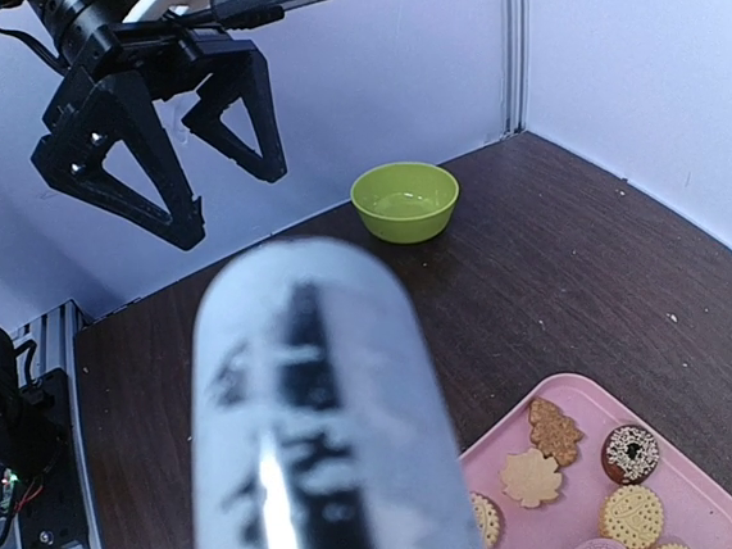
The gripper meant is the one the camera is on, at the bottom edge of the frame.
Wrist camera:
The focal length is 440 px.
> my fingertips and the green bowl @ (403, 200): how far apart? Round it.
The gap from the gripper tips to the green bowl @ (403, 200) is around 43 cm.
